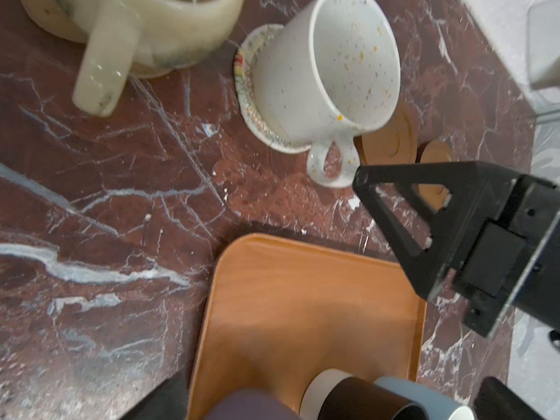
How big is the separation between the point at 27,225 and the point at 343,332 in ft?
0.914

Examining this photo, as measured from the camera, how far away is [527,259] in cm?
10.5

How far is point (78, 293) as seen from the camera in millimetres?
219

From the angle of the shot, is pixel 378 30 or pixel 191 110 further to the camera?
pixel 191 110

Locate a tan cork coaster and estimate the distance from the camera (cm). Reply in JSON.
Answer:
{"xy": [42, 2], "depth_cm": 20.6}

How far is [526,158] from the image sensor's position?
62.8cm

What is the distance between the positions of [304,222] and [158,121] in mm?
149

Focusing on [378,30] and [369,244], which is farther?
[369,244]

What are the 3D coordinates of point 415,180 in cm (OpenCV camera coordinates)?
(7.0, -1.4, 14.6)

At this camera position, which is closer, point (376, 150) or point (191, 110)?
point (191, 110)

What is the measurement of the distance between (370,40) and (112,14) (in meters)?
0.173

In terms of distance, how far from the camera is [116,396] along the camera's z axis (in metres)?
0.227

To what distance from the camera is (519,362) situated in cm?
62.6

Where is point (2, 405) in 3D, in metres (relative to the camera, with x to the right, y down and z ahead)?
(-0.157, 0.107, 0.201)

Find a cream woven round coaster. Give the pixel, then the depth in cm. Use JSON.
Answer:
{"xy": [248, 101], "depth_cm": 27.2}

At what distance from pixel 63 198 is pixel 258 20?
20.3 cm

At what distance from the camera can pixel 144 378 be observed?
9.28 inches

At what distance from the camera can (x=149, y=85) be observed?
0.789ft

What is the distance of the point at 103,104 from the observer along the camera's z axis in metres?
0.164
